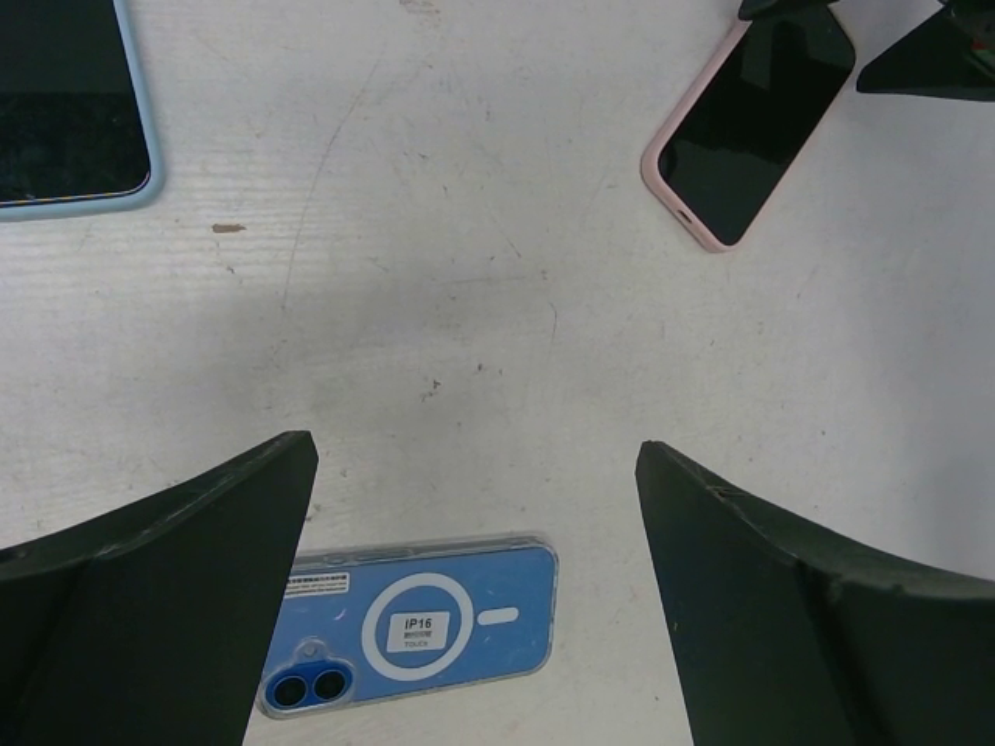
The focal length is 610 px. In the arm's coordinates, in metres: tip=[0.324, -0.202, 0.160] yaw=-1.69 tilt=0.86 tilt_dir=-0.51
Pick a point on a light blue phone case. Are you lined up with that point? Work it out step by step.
Light blue phone case: pixel (157, 177)
Going straight down, the gripper lands at: (362, 386)
Gap right in the image ≈ -0.080 m
Gap up in the image ≈ 0.084 m
Image right, in the arm's axes = (cos(yaw), sin(yaw)) = (cos(-1.69), sin(-1.69)) = (-0.119, -0.993)
Image up, in the arm's axes = (-sin(yaw), cos(yaw)) = (0.993, -0.119)
Move = gap right * image right + gap up * image up = -0.080 * (-0.119, -0.993) + 0.084 * (0.993, -0.119) = (0.093, 0.069) m
Goal = tip + move = (0.324, -0.202) + (0.093, 0.069) = (0.417, -0.133) m
Distance to move = sqrt(0.093^2 + 0.069^2) = 0.116 m
Lined up (within 0.02 m)? 0.116 >= 0.02, so no
